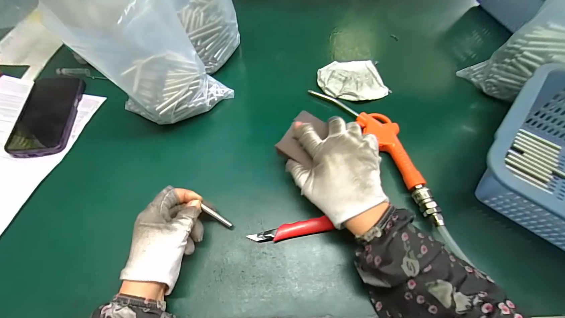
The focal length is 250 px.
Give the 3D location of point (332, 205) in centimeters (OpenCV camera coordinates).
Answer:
(5.5, 5.1, 27.7)

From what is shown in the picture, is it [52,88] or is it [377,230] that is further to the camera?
[52,88]

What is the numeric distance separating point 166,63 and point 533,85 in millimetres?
510

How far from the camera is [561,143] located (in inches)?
14.77

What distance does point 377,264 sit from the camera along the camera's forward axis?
24.0 cm

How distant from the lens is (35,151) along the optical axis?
39.8 cm

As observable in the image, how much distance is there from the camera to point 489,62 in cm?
43.3

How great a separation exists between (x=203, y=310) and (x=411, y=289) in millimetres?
224

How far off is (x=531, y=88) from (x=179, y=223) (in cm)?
45.9

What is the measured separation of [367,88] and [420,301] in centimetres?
33.5

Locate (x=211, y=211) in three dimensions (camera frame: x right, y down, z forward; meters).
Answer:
(-0.090, 0.067, 0.320)

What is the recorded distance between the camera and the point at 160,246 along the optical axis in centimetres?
26.8

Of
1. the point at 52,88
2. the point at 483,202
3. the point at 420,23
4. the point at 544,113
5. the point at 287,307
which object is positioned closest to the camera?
the point at 287,307

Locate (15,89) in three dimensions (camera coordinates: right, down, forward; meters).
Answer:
(-0.502, -0.130, 0.475)

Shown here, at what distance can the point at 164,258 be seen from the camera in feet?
0.874

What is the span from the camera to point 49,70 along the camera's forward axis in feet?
1.714

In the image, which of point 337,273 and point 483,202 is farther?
point 483,202

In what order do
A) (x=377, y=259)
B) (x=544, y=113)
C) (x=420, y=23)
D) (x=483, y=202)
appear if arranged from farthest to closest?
(x=420, y=23)
(x=544, y=113)
(x=483, y=202)
(x=377, y=259)

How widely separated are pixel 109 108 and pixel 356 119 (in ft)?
1.408

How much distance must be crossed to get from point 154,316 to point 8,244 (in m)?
0.261

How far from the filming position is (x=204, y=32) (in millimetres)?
424

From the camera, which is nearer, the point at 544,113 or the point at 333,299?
the point at 333,299

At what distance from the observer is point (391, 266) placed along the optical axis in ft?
0.793
